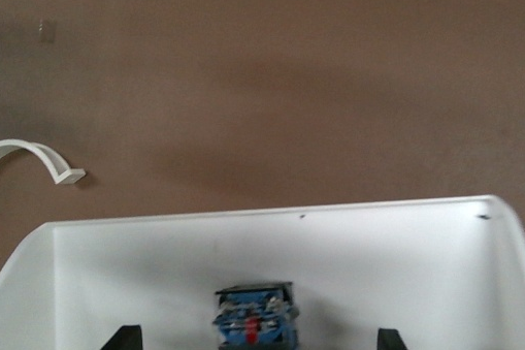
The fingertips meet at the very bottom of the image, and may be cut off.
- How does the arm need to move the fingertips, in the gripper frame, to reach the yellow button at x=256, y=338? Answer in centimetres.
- 0.4 cm to the left, 0.8 cm down, 1.4 cm forward.
